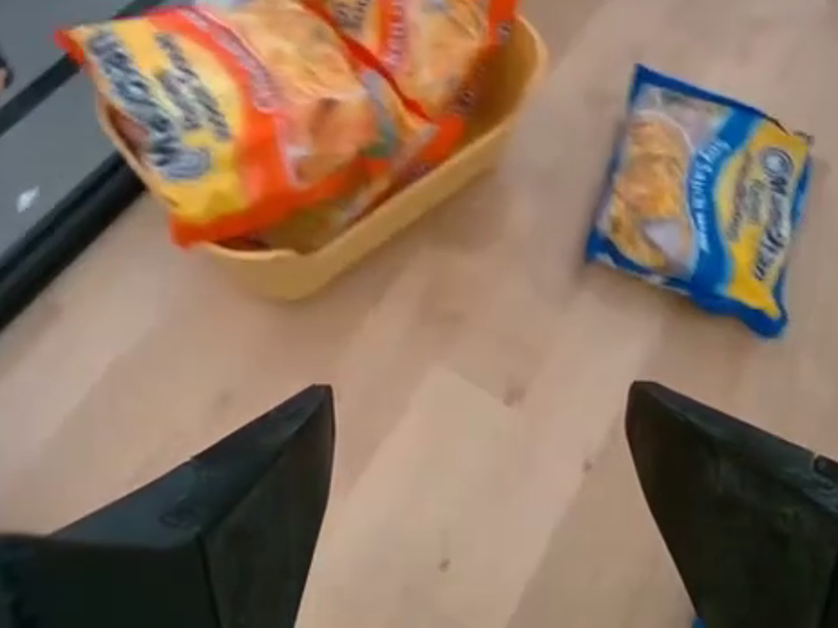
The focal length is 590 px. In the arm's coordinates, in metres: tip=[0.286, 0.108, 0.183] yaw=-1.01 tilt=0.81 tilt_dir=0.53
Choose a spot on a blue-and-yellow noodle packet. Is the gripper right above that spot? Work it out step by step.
Blue-and-yellow noodle packet: at (697, 218)
Where the gripper would land: (444, 525)
Error right in the image ≈ 0.134 m
Error up in the image ≈ 0.152 m
Image right, in the arm's axes = (cos(yaw), sin(yaw)) = (cos(-1.01), sin(-1.01)) = (0.532, -0.847)
Image up, in the arm's axes = (-sin(yaw), cos(yaw)) = (0.847, 0.532)
Move = error right × image right + error up × image up = 0.134 × (0.532, -0.847) + 0.152 × (0.847, 0.532) = (0.200, -0.033) m
Target = tip + move = (0.286, 0.108) + (0.200, -0.033) = (0.486, 0.075) m
Distance to move = √(0.200² + (-0.033)²) = 0.203 m
Lined up (within 0.02 m)? 0.203 ≥ 0.02, so no
